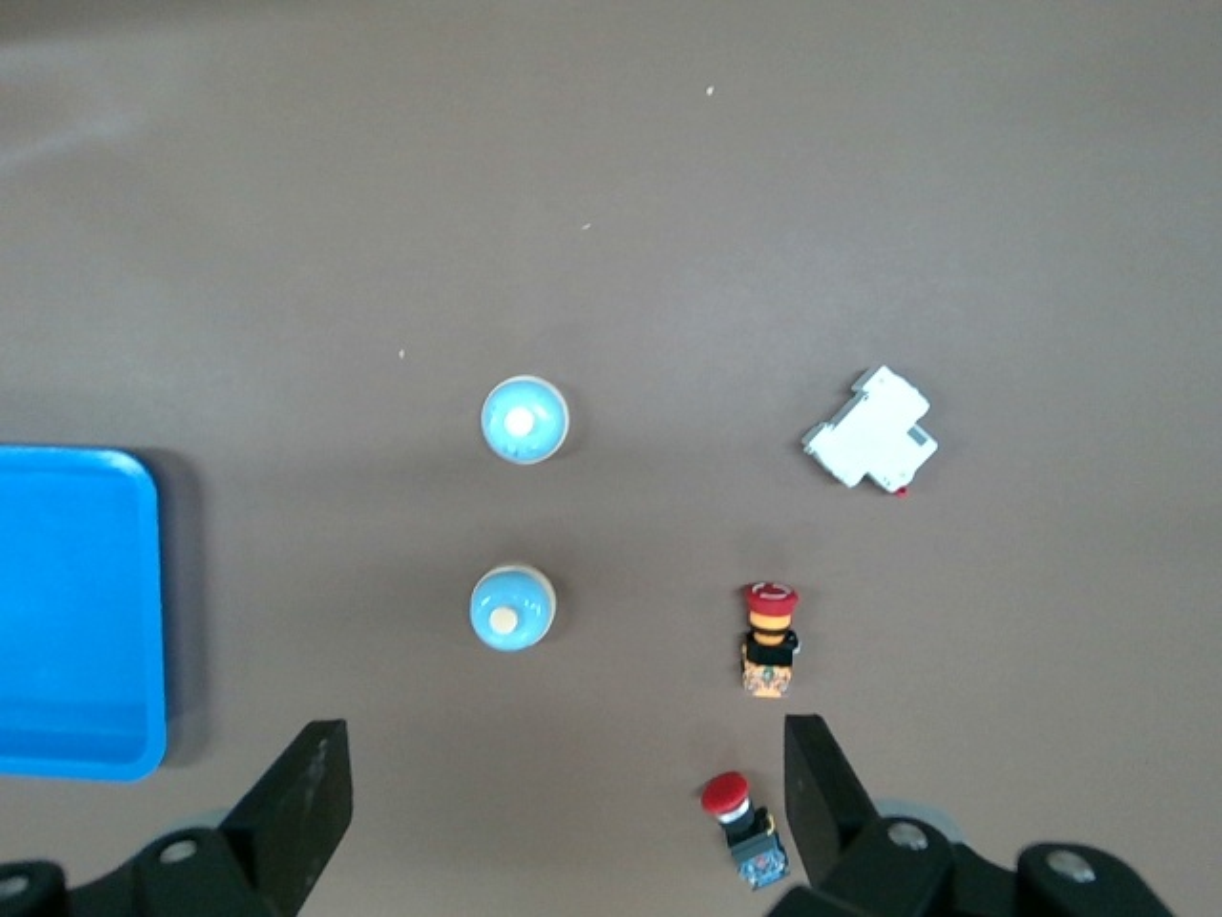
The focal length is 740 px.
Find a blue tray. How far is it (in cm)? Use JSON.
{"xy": [83, 654], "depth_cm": 60.1}
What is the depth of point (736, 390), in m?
0.539
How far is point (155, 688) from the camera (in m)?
0.564
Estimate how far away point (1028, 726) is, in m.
0.544
